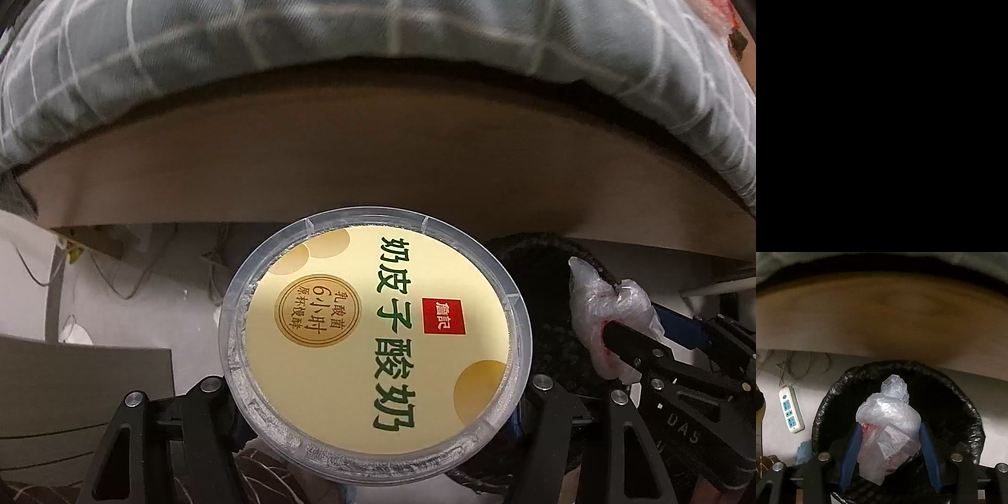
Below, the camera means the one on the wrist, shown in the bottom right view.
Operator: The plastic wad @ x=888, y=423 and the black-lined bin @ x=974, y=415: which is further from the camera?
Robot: the black-lined bin
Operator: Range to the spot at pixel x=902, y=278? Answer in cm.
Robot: 8.7 cm
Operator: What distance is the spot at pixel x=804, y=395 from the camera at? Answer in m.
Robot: 0.529 m
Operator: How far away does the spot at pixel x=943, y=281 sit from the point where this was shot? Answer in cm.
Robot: 8.1 cm
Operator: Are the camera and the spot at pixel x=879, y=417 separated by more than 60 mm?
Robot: yes
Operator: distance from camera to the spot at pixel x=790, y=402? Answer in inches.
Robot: 19.9 in
